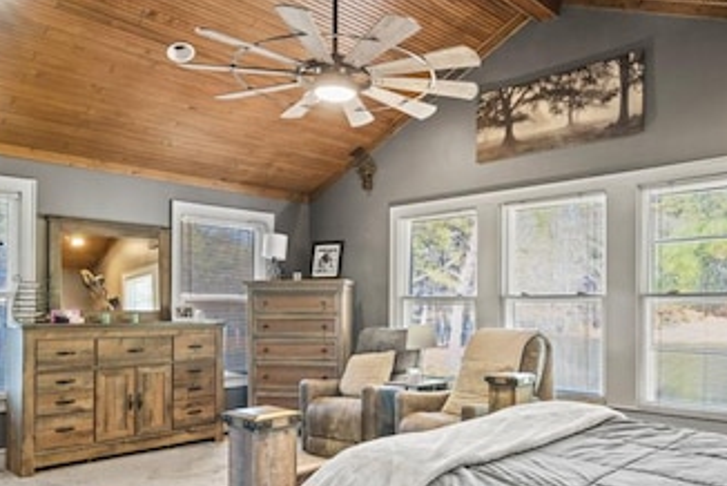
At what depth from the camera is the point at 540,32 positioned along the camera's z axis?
4.97 m

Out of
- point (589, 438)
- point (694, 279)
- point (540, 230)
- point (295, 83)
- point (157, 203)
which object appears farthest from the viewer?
point (157, 203)

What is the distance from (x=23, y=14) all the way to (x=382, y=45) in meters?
2.41

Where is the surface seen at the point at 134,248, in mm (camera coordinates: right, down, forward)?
(-1909, 82, 5558)

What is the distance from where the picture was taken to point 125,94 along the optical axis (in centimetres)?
485

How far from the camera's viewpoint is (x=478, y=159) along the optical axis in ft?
17.2

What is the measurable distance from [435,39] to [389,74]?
202 cm

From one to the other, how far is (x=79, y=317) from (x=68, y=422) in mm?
805

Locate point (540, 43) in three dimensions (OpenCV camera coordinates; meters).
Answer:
(1.37, -1.48, 4.95)

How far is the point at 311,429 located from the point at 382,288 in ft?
5.27

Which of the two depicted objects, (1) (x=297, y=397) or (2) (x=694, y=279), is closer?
(2) (x=694, y=279)

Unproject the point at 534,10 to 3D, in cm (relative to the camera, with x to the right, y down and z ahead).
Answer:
(124, -163, 470)

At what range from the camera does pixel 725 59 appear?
12.9 feet

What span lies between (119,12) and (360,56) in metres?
1.96

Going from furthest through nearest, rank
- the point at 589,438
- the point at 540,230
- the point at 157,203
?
the point at 157,203 > the point at 540,230 > the point at 589,438

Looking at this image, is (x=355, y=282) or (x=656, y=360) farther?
(x=355, y=282)

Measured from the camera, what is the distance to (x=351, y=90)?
313 centimetres

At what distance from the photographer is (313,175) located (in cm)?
642

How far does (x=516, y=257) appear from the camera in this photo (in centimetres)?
498

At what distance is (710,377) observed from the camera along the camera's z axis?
3860 mm

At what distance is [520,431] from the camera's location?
2124mm

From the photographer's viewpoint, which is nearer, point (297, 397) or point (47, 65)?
point (47, 65)

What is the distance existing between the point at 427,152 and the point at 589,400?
100.0 inches
